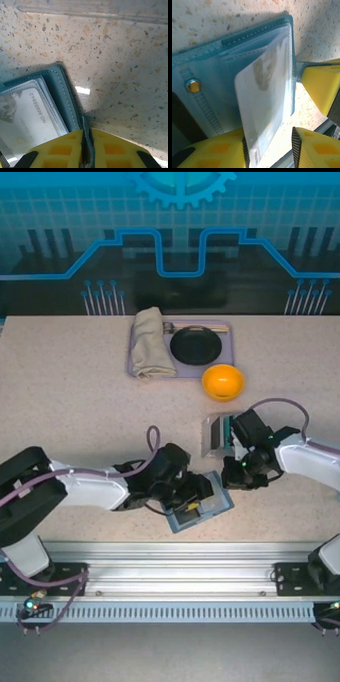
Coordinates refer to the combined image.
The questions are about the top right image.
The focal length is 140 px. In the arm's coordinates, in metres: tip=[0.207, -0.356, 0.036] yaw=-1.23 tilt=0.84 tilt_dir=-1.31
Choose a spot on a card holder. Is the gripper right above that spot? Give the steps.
Card holder: at (207, 59)
Where the gripper would land: (265, 128)
Gap right in the image ≈ -0.021 m
Gap up in the image ≈ 0.054 m
Image right, in the arm's axes = (cos(yaw), sin(yaw)) = (cos(-1.23), sin(-1.23)) = (0.334, -0.942)
Image up, in the arm's axes = (-sin(yaw), cos(yaw)) = (0.942, 0.334)
Move = gap right × image right + gap up × image up = -0.021 × (0.334, -0.942) + 0.054 × (0.942, 0.334) = (0.044, 0.038) m
Target = tip + move = (0.207, -0.356) + (0.044, 0.038) = (0.251, -0.318) m
Distance to move = √(0.044² + 0.038²) = 0.058 m
Lined up (within 0.02 m)? 0.058 ≥ 0.02, so no
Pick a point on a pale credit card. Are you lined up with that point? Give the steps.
Pale credit card: at (263, 101)
Where the gripper would land: (265, 128)
Gap right in the image ≈ 0.002 m
Gap up in the image ≈ 0.023 m
Image right, in the arm's axes = (cos(yaw), sin(yaw)) = (cos(-1.23), sin(-1.23)) = (0.334, -0.942)
Image up, in the arm's axes = (-sin(yaw), cos(yaw)) = (0.942, 0.334)
Move = gap right × image right + gap up × image up = 0.002 × (0.334, -0.942) + 0.023 × (0.942, 0.334) = (0.022, 0.006) m
Target = tip + move = (0.207, -0.356) + (0.022, 0.006) = (0.229, -0.350) m
Distance to move = √(0.022² + 0.006²) = 0.023 m
Lined up (within 0.02 m)? 0.023 ≥ 0.02, so no
